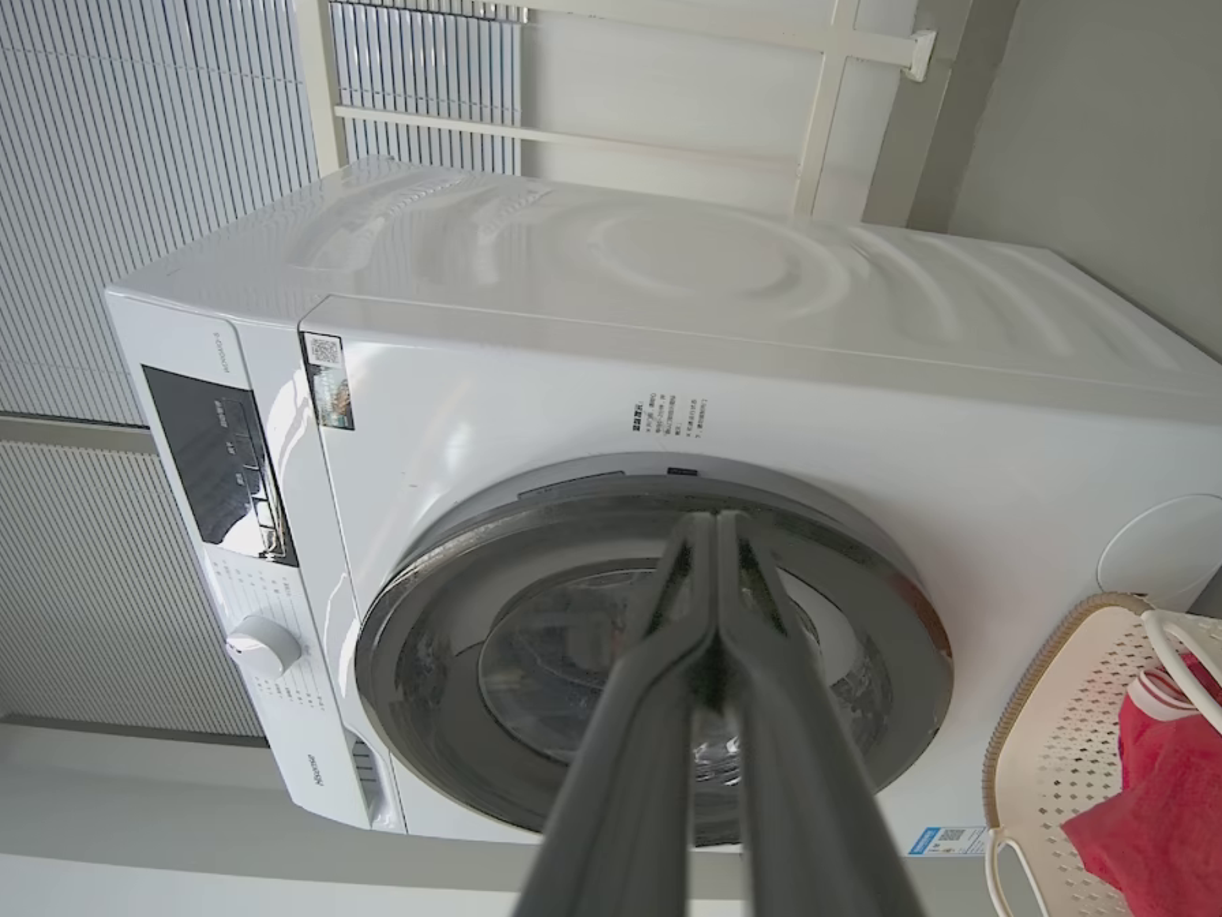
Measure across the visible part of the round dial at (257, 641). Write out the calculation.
True span ≈ 5.5 cm
Opposite edges: (240, 622), (285, 672)
Apparent span = √((285 - 240)² + (672 - 622)²) = 67 px
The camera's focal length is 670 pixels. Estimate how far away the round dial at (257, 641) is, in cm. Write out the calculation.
Depth = focal length · true span / apparent span = 670 · 5.5 / 67 = 55.0 cm
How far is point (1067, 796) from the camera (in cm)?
62.4
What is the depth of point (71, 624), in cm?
190.1
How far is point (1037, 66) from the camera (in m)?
0.91
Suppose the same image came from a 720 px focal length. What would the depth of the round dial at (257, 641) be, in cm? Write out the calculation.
Depth = focal length · true span / apparent span = 720 · 5.5 / 67 = 59.1 cm
